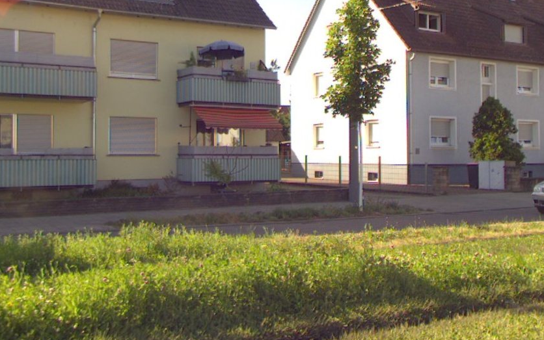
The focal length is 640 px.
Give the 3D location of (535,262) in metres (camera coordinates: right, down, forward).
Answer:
(2.90, 0.98, 7.30)

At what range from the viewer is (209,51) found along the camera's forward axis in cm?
2464

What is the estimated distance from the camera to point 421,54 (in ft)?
102

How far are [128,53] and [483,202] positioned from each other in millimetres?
13209

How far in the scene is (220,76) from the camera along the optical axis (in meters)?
23.8

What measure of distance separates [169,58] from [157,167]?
4017 mm

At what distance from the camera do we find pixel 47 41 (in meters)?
21.6

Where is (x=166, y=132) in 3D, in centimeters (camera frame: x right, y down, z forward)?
(-401, -137, 2412)

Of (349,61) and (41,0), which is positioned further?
(41,0)

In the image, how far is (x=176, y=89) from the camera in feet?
78.5

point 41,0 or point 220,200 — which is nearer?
point 220,200

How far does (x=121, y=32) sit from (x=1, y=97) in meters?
4.82

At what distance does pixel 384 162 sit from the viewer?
31950mm

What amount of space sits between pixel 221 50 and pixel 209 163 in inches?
231

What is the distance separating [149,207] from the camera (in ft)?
55.0

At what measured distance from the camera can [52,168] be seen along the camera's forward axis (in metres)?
20.4

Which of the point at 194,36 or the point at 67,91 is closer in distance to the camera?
the point at 67,91

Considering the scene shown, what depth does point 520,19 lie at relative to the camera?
3589 cm

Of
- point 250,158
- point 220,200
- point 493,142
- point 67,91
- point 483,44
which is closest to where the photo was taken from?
point 220,200

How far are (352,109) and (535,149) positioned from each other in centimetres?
2232

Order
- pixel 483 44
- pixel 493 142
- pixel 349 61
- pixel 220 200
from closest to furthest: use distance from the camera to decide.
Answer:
pixel 349 61 → pixel 220 200 → pixel 493 142 → pixel 483 44

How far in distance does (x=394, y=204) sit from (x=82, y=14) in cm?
1256

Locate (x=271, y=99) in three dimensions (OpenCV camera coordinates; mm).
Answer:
(-29, -2662, 25042)
